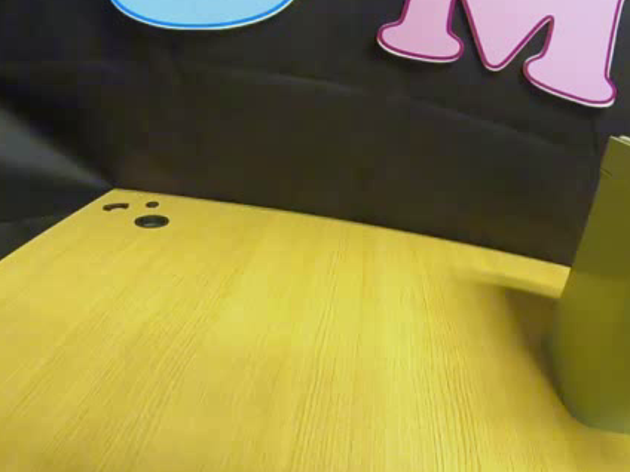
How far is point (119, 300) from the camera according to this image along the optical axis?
0.49m

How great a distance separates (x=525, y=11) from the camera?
0.55 meters

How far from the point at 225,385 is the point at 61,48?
631mm

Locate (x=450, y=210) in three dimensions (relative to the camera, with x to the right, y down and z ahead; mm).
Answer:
(212, -52, 725)

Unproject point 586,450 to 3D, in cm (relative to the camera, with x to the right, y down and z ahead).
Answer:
(26.6, 21.2, 35.5)

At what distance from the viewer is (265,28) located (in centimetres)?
60.9

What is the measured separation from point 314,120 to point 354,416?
0.47 meters

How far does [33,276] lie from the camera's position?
51.9 centimetres

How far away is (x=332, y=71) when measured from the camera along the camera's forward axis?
2.082 ft

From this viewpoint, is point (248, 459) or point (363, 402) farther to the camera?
point (363, 402)

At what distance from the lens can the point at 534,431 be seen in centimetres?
37.7

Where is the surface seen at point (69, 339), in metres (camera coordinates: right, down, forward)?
(-0.244, 0.109, 0.416)

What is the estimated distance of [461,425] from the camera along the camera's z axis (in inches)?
14.86

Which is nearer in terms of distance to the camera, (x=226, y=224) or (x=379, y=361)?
(x=379, y=361)

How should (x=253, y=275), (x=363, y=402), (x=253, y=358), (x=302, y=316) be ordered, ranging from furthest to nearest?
(x=253, y=275), (x=302, y=316), (x=253, y=358), (x=363, y=402)

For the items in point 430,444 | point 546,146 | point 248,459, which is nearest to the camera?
point 248,459

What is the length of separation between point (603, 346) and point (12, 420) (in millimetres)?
529

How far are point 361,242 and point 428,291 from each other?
159 millimetres

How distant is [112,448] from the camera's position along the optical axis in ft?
0.97

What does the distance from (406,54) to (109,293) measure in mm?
520

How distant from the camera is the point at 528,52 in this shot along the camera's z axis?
579 millimetres

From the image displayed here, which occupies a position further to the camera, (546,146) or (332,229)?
(332,229)

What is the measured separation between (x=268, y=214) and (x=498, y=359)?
45.9 centimetres
